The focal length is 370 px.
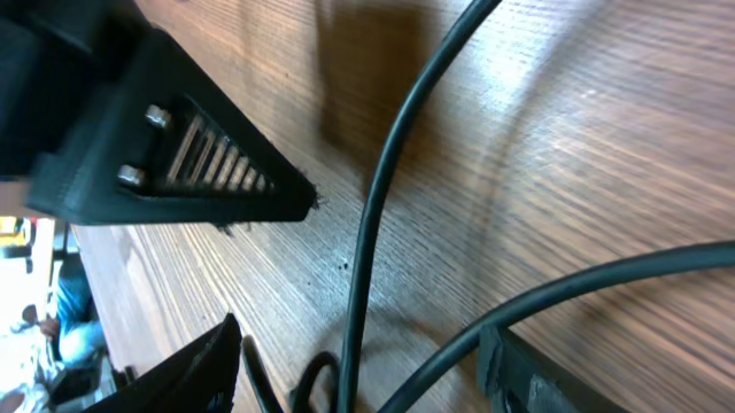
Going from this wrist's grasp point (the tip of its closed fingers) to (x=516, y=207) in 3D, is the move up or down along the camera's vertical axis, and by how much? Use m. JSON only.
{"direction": "up", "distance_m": 0.034}

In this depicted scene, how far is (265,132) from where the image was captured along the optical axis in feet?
0.699

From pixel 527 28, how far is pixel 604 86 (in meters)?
0.030

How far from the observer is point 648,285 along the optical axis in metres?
0.092

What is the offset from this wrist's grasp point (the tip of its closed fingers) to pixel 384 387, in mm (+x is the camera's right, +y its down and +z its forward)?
(9, 40, 57)

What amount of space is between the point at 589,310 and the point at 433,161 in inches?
2.65

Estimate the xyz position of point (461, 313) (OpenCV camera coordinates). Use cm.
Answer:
(3.3, 3.7, 12.8)

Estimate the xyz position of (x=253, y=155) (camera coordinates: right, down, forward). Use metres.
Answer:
(-0.040, -0.018, 0.136)

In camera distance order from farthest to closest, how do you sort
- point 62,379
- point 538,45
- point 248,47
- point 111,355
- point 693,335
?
point 62,379 > point 111,355 > point 248,47 > point 538,45 > point 693,335

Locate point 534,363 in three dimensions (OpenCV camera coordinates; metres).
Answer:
(0.033, 0.030, 0.071)

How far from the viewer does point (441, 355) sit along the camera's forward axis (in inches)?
4.78

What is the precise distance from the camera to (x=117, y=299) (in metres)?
0.441

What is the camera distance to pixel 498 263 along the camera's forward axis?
0.390 feet

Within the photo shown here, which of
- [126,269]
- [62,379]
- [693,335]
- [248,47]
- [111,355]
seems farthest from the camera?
[62,379]

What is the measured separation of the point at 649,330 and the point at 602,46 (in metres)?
0.075

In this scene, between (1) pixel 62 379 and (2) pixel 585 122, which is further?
(1) pixel 62 379

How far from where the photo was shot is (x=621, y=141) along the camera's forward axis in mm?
96

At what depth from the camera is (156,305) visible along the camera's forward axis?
0.344 metres

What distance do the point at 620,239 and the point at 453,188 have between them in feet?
0.169

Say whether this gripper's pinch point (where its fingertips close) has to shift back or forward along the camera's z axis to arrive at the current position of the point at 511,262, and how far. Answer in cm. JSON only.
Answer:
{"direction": "forward", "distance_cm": 2.1}

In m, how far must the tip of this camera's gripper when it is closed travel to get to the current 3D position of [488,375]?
0.032

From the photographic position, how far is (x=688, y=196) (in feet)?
0.285

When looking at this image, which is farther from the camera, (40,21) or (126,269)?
(126,269)

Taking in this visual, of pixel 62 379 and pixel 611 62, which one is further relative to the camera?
pixel 62 379

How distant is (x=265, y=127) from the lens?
0.213m

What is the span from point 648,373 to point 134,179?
155mm
